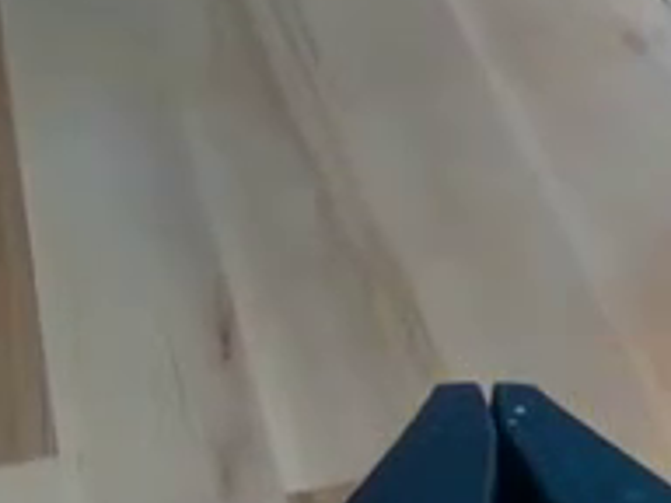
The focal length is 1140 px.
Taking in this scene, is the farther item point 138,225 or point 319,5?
point 319,5

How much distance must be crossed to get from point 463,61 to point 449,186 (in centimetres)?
5.4

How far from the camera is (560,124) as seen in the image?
12.91 inches

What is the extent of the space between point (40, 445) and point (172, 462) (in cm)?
2.8

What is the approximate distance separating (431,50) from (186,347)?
13.1cm

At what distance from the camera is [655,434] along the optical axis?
0.857 ft

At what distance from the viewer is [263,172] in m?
0.300

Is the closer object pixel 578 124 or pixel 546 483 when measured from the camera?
pixel 546 483

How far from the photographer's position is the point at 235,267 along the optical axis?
279mm

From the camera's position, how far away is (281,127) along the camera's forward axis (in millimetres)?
313

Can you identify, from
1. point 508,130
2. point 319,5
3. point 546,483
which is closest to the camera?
point 546,483

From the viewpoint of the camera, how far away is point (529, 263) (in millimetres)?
291

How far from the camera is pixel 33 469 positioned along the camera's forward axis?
0.238 meters

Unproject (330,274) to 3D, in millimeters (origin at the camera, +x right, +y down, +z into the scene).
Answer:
(-1, 5, 281)

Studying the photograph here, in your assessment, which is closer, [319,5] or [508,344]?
[508,344]

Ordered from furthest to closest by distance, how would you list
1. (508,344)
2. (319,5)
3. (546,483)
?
1. (319,5)
2. (508,344)
3. (546,483)

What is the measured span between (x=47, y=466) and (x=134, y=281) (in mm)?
52

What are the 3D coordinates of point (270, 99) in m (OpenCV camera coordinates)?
(-0.018, -0.043, 0.320)

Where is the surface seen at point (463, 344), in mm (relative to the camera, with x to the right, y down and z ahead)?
(31, 22, 272)

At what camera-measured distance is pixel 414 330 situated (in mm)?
273

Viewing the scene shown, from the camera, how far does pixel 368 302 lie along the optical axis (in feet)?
0.908

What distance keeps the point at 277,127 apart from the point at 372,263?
0.173 feet

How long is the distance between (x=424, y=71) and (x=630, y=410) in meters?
0.122
